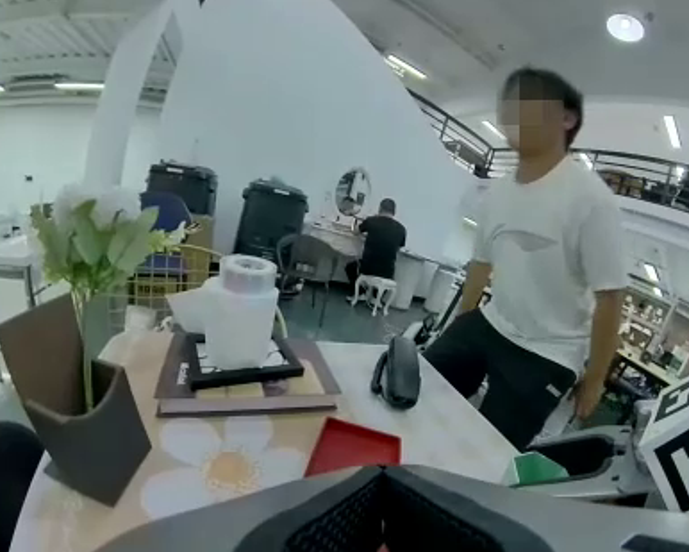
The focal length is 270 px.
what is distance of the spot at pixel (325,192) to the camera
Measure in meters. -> Approx. 3.17 m.
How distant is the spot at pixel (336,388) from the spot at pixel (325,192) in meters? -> Approx. 3.04 m.
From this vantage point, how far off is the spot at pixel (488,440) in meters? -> Approx. 0.34 m.
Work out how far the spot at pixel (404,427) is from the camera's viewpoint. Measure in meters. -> Approx. 0.34 m.
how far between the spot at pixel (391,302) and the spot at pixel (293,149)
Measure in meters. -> Approx. 2.07 m.
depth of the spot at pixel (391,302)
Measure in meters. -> Approx. 3.29 m.
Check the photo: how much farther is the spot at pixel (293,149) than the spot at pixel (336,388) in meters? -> Approx. 2.52 m.
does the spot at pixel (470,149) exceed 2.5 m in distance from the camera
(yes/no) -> Yes.
